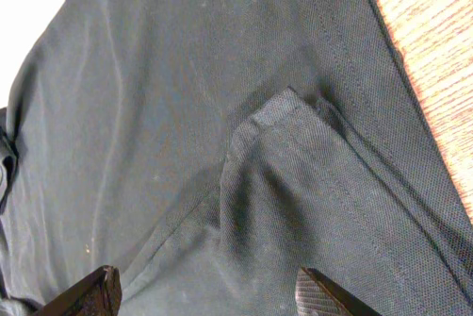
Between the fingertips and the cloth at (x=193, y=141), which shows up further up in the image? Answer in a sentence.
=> In the image, the cloth at (x=193, y=141) appears further up.
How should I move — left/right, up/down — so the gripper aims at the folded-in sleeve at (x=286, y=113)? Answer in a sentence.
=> The alignment correction needed for the folded-in sleeve at (x=286, y=113) in the gripper frame is 4.0 cm to the right and 3.1 cm up.
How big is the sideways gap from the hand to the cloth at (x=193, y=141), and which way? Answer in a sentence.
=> The off-center distance of the cloth at (x=193, y=141) from the gripper centerline is 1.0 cm to the left.
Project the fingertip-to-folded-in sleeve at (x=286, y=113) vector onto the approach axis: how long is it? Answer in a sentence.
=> For the fingertips to be even with the folded-in sleeve at (x=286, y=113), the arm must advance 8.4 cm.
